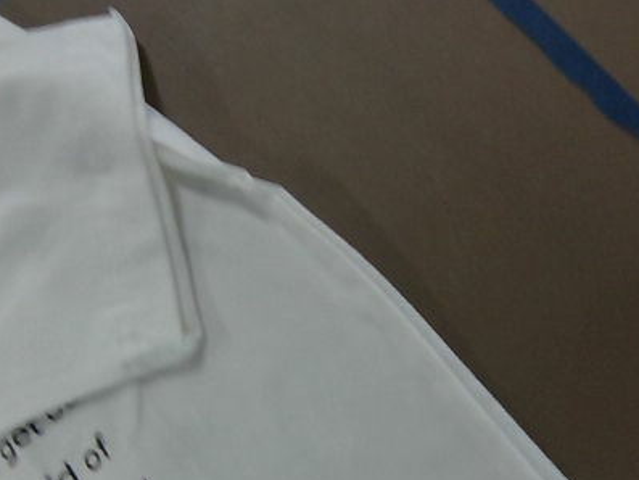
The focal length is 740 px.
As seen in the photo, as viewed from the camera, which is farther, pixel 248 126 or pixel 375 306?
pixel 248 126

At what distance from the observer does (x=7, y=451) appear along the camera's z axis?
0.257 metres

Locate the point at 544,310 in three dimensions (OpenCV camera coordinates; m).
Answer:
(0.070, 0.022, 0.229)

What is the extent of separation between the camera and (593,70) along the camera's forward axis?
9.30 inches

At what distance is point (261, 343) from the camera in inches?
9.73

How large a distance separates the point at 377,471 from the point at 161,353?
0.083m

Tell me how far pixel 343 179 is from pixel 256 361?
0.220 ft

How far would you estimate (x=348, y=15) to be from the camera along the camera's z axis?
10.10 inches

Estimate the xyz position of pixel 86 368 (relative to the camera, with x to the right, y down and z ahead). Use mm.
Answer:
(-80, 44, 254)

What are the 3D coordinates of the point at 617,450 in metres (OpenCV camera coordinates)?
(0.089, 0.063, 0.220)

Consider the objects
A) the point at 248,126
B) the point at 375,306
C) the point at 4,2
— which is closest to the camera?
the point at 375,306

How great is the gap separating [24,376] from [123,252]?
0.183 feet

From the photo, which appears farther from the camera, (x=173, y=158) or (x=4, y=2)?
(x=4, y=2)

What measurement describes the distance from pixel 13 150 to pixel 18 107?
0.015m

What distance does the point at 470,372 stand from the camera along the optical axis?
0.231 m

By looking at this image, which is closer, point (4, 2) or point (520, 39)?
point (520, 39)

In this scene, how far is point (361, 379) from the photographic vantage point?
0.239 meters

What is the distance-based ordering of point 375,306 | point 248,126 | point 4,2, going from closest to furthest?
point 375,306 < point 248,126 < point 4,2

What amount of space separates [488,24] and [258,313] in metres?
0.121

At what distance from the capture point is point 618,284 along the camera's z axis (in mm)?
226

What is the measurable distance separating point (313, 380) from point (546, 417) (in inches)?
2.91

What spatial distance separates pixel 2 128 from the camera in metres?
0.267

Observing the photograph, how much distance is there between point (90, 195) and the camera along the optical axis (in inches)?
10.23
